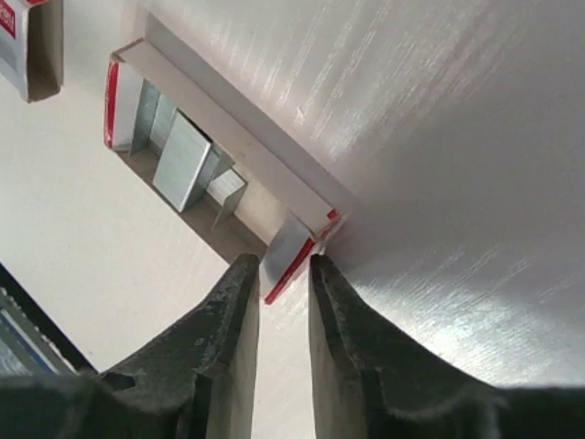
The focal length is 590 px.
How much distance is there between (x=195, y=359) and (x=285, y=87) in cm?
6.4

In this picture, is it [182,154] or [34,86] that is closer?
[182,154]

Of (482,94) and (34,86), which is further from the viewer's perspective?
(34,86)

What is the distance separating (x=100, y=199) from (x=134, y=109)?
0.07 metres

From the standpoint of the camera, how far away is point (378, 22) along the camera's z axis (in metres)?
0.10

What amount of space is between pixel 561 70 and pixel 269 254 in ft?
0.29

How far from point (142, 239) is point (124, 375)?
145mm

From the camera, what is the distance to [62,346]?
0.40 metres

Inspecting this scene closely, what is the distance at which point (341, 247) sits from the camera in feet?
0.46

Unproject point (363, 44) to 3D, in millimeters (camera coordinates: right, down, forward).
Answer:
(13, -32, 105)

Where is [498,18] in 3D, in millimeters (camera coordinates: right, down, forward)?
(31, -30, 87)

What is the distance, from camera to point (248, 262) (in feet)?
0.44

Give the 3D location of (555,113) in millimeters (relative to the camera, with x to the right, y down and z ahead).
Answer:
(41, -16, 90)

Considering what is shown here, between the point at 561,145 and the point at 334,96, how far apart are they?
0.04 metres

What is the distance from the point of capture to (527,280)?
0.11 m

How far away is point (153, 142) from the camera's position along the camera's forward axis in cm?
16.7

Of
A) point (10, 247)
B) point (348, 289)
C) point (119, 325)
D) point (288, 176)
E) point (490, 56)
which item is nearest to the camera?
point (490, 56)

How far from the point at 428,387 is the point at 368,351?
1.7 centimetres

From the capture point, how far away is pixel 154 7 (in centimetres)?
13.7

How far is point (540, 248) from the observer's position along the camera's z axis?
10.5 cm

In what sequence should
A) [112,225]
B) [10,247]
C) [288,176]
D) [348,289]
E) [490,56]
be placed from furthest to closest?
[10,247] > [112,225] > [288,176] > [348,289] > [490,56]

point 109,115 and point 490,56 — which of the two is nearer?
point 490,56

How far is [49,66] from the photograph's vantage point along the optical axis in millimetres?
178
